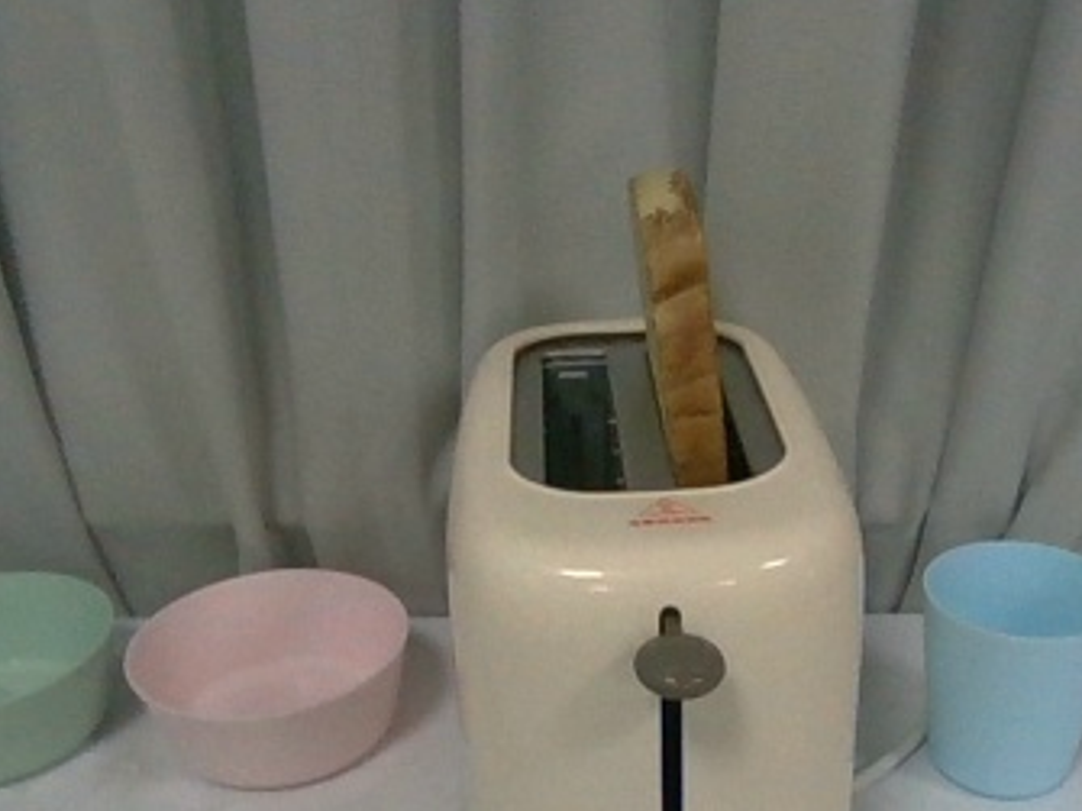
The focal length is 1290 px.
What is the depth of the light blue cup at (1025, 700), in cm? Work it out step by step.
True span: about 10.0 cm
Endpoints: (1025, 544), (1025, 796)
Apparent span = 796 - 544 = 252 px
Depth = focal length * true span / apparent span = 1290 * 10.0 / 252 = 51.2 cm
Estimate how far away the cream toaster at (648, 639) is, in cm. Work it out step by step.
True span: about 12.1 cm
Endpoints: (453, 639), (860, 639)
Apparent span = 860 - 453 = 407 px
Depth = focal length * true span / apparent span = 1290 * 12.1 / 407 = 38.4 cm
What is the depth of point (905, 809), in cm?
50.6
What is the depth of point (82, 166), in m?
0.511
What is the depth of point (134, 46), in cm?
46.6
